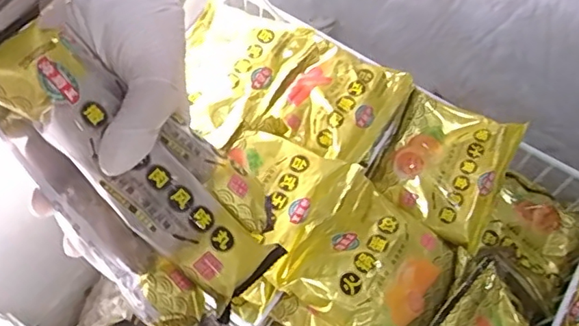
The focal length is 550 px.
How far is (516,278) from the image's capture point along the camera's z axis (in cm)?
48.6

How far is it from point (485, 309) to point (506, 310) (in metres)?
0.017

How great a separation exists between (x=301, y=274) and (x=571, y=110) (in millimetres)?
485

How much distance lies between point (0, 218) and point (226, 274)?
0.732ft

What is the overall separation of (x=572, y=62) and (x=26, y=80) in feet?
1.927

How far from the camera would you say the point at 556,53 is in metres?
0.628

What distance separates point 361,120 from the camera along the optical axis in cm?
47.9

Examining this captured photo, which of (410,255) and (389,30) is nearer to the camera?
(410,255)

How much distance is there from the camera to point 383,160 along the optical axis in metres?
0.484

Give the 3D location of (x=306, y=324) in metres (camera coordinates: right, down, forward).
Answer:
(0.013, 0.129, 0.435)

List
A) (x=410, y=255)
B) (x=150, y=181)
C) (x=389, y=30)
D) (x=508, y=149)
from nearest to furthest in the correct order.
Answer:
(x=150, y=181) → (x=410, y=255) → (x=508, y=149) → (x=389, y=30)

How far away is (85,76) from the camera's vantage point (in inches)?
11.27

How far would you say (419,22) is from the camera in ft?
2.327

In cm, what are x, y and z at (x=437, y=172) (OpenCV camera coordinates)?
(12.8, 0.8, 46.9)

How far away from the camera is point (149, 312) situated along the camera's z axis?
293mm

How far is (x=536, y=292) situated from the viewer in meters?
0.476

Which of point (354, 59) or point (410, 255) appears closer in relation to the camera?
point (410, 255)

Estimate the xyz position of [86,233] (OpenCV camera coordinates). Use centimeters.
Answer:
(-10.9, 3.8, 29.3)

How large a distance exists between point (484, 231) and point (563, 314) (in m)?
0.087

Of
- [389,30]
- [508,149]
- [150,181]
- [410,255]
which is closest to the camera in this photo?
[150,181]

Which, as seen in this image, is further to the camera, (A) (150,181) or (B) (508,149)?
(B) (508,149)

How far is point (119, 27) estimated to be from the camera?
0.981ft

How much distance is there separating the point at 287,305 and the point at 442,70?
47.0 centimetres
